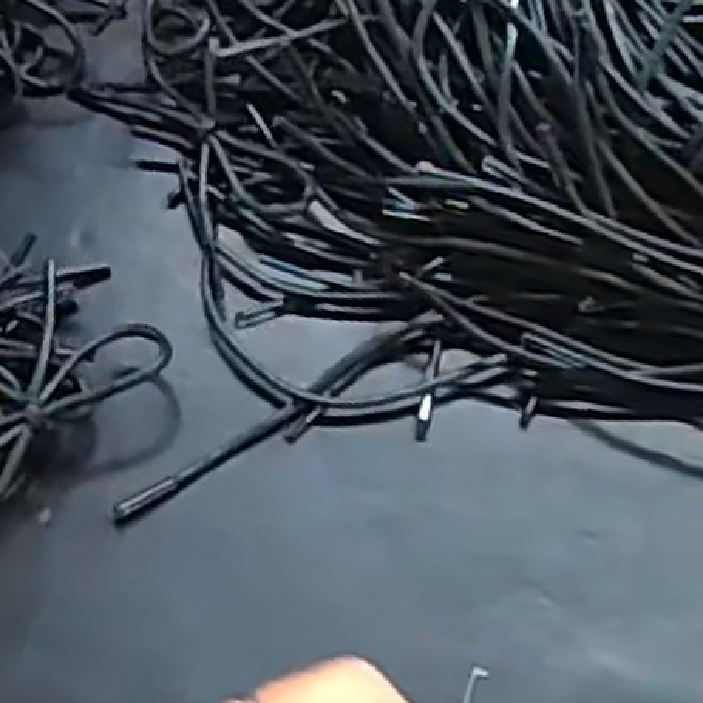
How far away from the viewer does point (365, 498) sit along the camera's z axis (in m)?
0.306

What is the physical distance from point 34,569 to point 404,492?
0.294 ft

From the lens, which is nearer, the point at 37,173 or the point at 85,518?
the point at 85,518

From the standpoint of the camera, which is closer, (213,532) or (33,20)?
(213,532)

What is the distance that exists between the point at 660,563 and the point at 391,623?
0.065 meters

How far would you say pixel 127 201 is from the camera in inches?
13.14

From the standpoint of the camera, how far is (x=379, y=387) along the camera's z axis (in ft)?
1.037

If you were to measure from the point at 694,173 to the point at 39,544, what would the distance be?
180 millimetres

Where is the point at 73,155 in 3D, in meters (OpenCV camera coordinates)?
(-0.078, -0.055, 0.338)

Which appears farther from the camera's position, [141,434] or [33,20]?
[33,20]

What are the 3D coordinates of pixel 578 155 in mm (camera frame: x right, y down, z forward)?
(55, -48, 300)

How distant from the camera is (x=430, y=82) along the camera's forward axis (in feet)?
1.006

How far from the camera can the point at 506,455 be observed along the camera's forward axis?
0.310 metres

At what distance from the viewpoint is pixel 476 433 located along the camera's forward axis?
0.312m

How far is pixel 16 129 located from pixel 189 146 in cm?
5.1

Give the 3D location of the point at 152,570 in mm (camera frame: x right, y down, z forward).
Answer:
(-47, 51, 297)

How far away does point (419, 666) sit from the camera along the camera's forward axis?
291 millimetres

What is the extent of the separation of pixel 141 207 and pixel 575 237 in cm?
11.8

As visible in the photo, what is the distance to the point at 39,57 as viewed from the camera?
0.351 metres

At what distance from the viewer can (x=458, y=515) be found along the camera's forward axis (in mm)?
304

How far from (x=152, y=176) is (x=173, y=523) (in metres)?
0.097
